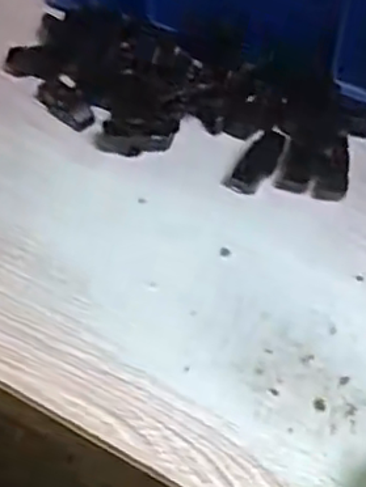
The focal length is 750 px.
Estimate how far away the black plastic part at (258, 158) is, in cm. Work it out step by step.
Edges: (280, 133), (236, 192)
Actual span ≈ 4.8 cm
Span in pixels = sqrt((280 - 236)^2 + (192 - 133)^2) = 74 px
Depth = focal length * actual span / span in pixels = 750 * 4.8 / 74 = 48.6 cm
